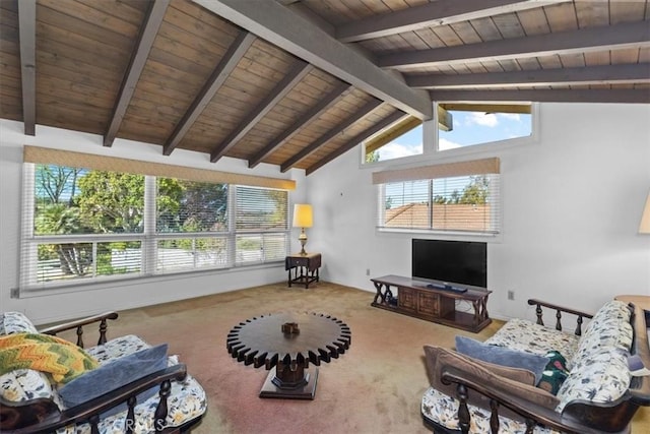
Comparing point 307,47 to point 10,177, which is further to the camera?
point 10,177

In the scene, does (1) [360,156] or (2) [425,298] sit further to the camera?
(1) [360,156]

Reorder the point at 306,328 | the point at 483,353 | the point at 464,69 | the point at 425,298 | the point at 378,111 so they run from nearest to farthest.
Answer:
the point at 483,353, the point at 306,328, the point at 464,69, the point at 425,298, the point at 378,111

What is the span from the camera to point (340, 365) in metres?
2.85

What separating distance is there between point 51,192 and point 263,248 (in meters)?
3.36

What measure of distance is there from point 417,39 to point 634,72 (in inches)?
74.8

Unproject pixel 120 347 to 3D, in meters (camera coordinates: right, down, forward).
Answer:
(-1.53, 0.97, 2.28)

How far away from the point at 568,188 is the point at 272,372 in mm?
3771

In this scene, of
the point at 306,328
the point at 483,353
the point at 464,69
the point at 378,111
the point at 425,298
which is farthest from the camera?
the point at 378,111

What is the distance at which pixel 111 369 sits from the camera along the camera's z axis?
1.49m

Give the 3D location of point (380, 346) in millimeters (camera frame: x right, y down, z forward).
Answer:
(592, 1379, 3270)

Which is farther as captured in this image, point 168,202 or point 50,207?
point 168,202

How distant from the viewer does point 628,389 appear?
47.4 inches

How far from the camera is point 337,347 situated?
2.19 m

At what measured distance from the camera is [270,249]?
6.34m

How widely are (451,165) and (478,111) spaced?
817mm

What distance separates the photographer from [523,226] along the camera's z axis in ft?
12.7

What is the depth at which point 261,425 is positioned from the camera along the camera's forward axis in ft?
6.71

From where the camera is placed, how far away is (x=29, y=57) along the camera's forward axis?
265cm

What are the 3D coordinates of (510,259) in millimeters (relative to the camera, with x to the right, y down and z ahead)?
(2404, 553, 3965)

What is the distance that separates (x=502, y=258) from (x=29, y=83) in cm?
560

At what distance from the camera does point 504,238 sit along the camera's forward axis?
4023mm

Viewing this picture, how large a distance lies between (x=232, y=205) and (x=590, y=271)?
5.28 m
